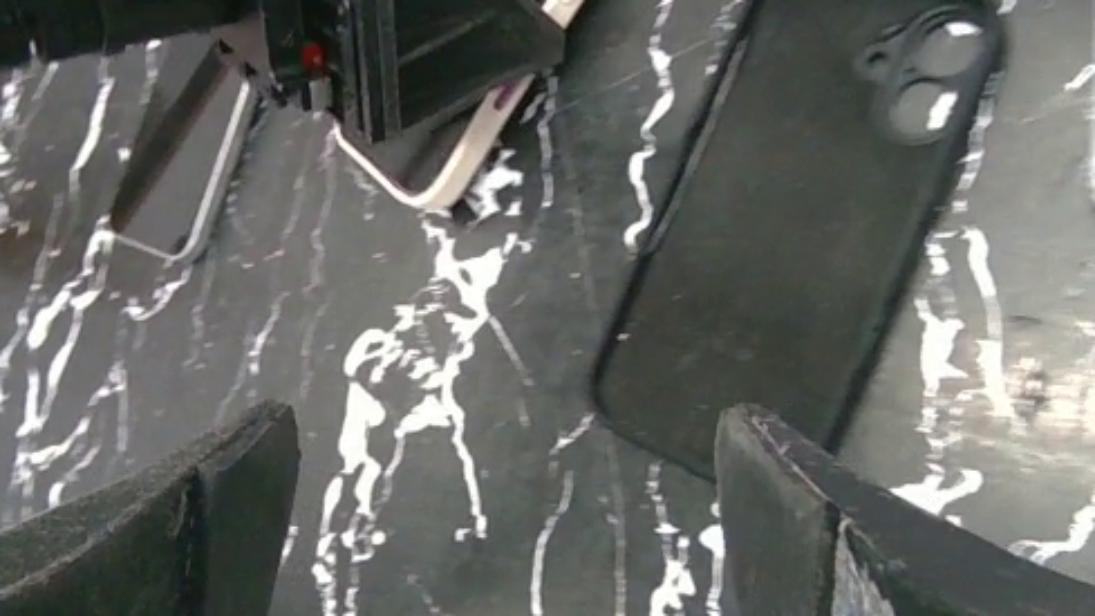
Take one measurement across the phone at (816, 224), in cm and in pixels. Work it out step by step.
Real size ≈ 7.5 cm
Edges: (681, 166), (911, 265)
Apparent size = √((911 - 681)² + (265 - 166)²) = 250 px
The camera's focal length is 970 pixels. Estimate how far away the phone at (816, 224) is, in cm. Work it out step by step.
Depth = focal length × real size / apparent size = 970 × 7.5 / 250 = 29.1 cm
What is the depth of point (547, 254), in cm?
32.2
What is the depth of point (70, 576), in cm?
8.0
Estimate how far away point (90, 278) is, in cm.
45.6
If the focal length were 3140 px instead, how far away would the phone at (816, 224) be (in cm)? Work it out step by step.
Depth = focal length × real size / apparent size = 3140 × 7.5 / 250 = 94.2 cm
